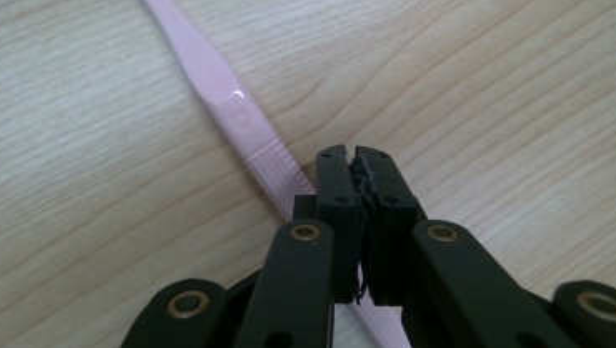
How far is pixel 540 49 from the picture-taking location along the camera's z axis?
0.415ft

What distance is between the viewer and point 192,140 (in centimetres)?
10.4

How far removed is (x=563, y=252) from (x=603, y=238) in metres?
0.020

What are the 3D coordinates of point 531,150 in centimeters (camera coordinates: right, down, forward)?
(8.2, -0.9, 13.0)

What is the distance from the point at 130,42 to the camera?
0.098m

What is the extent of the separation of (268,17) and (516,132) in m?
0.095

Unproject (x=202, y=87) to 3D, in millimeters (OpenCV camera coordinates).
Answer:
(-30, -25, 103)

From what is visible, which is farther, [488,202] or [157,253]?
[488,202]

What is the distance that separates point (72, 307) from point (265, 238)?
5.6 centimetres

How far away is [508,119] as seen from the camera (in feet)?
0.415

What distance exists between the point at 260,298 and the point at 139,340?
1.8cm

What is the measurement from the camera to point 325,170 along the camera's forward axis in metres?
0.086

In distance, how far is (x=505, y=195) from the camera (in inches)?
5.10

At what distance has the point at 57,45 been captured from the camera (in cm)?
9.4

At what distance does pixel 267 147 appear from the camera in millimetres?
108

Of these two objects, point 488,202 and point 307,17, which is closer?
point 307,17

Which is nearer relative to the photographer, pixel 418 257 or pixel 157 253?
pixel 418 257

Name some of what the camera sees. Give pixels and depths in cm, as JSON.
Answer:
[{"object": "pink toothbrush", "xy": [212, 72], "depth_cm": 10.3}]
